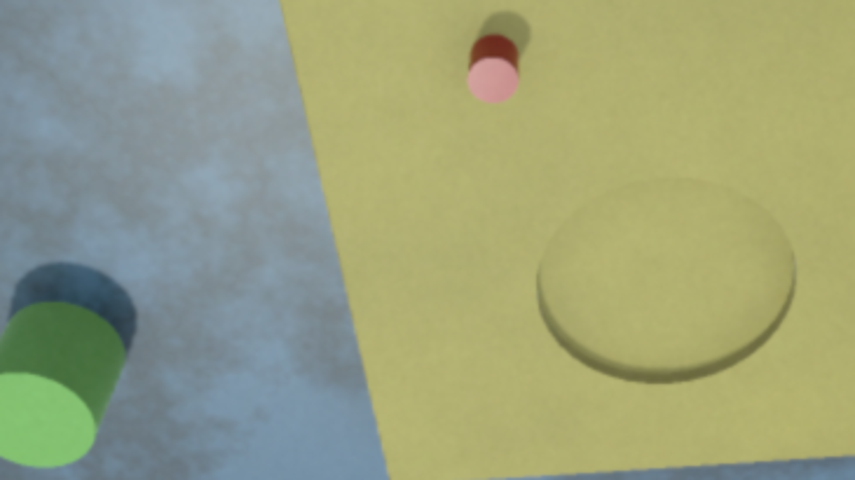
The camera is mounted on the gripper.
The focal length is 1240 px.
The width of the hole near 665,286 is 5 cm.
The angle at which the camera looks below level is 54°.
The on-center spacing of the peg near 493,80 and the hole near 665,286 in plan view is 6 cm.
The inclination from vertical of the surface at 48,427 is 90°.
